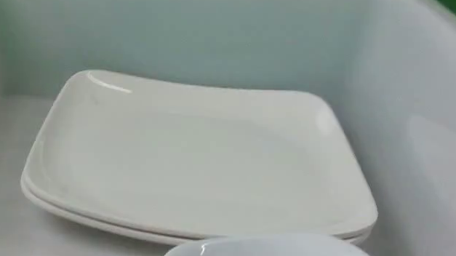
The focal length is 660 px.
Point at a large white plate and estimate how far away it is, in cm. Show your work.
Pixel: (178, 160)
Edges: (35, 142), (362, 177)
Span in pixels = √((362 - 35)² + (177 - 142)²) = 329 px
Physical span ≈ 23.8 cm
Depth = focal length · physical span / span in pixels = 660 · 23.8 / 329 = 47.7 cm
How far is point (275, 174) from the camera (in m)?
0.502
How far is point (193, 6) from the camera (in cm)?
58.1
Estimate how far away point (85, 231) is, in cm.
42.9
